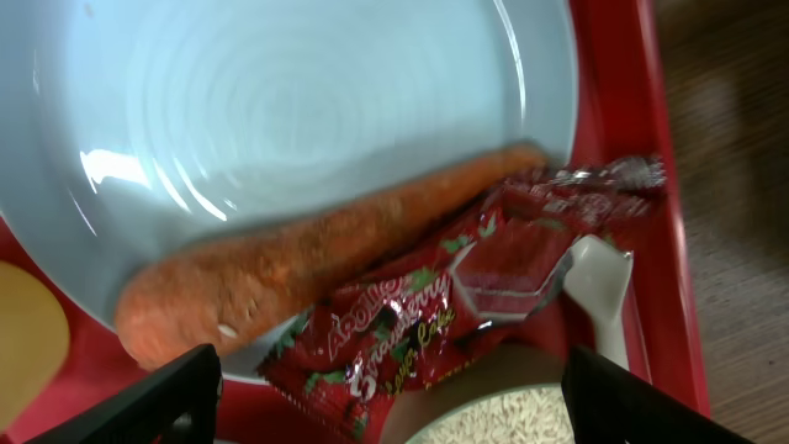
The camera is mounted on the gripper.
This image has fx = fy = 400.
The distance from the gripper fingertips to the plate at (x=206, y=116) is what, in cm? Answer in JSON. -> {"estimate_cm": 10.4}
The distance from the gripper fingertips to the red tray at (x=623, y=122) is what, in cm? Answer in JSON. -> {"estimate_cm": 12.2}
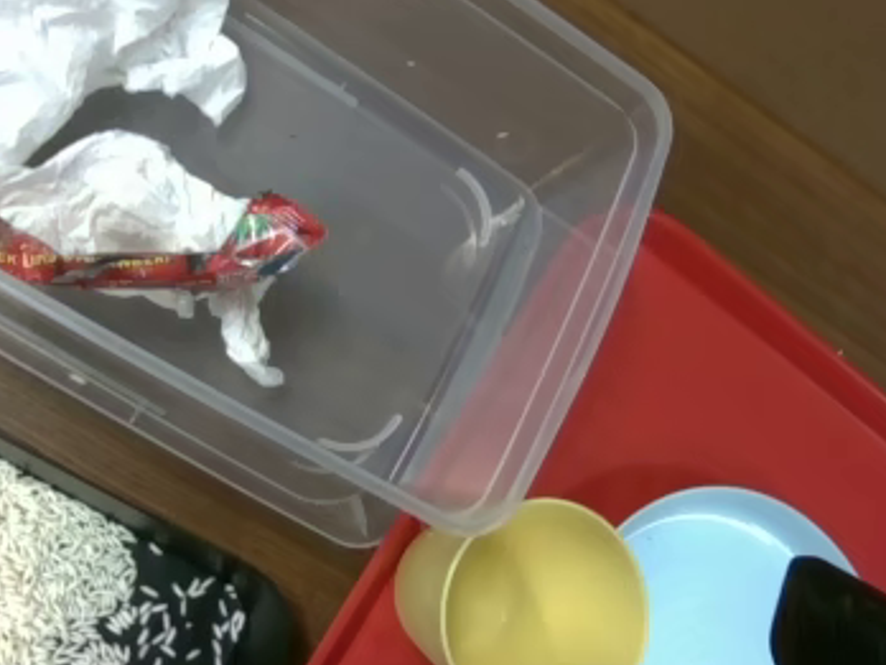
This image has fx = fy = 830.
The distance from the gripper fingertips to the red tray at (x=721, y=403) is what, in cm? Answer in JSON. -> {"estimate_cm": 36.5}
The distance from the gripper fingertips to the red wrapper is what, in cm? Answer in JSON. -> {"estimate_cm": 22.0}
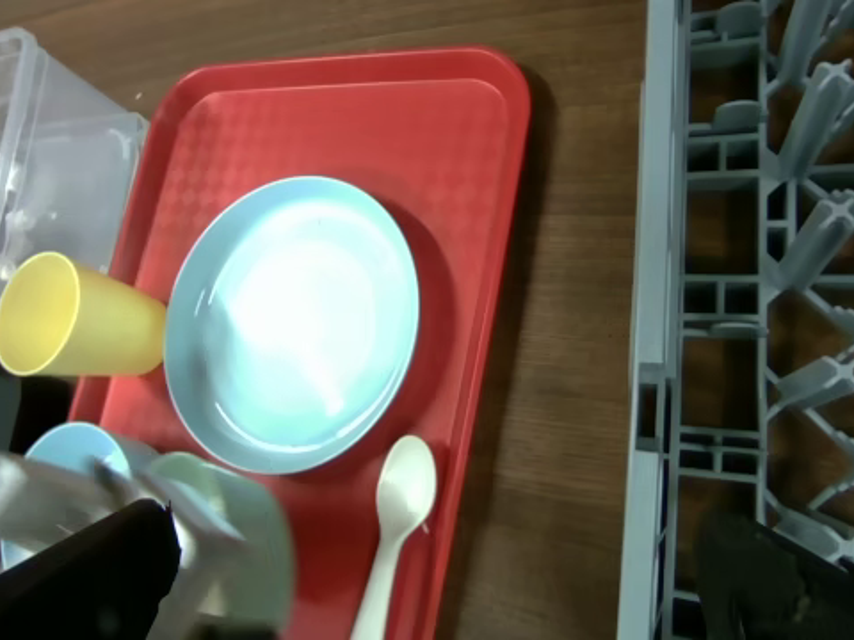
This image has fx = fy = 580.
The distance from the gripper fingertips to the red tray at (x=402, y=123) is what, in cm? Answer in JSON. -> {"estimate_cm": 32.0}
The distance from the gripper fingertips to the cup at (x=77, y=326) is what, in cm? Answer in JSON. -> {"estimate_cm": 31.5}
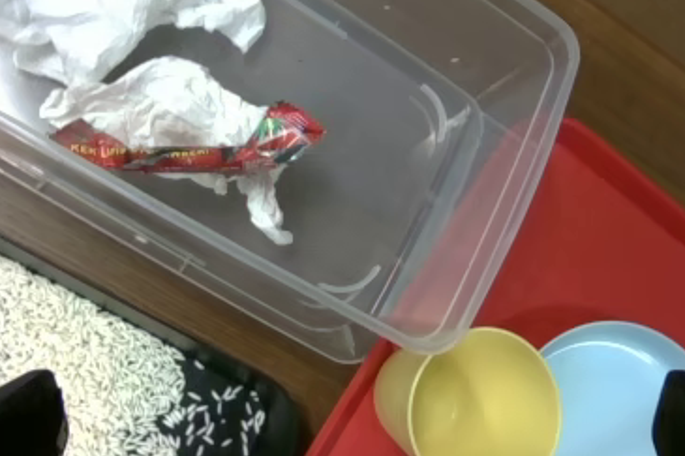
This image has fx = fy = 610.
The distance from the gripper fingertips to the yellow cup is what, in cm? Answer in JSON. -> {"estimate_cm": 25.1}
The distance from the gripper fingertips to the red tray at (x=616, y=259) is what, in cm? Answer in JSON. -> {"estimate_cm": 36.5}
